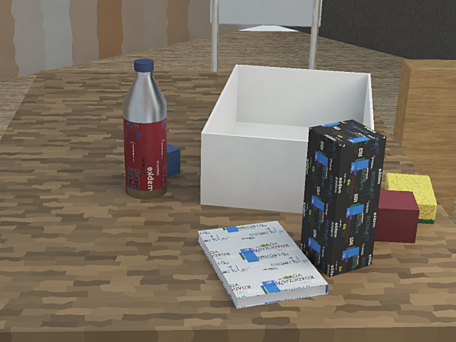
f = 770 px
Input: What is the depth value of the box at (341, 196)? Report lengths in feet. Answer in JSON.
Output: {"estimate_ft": 3.2}
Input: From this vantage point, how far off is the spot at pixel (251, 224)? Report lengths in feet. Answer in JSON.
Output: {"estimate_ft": 3.7}
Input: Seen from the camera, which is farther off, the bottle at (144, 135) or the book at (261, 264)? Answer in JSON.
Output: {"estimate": "bottle"}
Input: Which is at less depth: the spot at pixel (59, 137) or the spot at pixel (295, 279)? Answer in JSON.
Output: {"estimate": "spot at pixel (295, 279)"}
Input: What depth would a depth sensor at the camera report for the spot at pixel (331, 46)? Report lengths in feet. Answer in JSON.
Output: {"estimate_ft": 17.6}
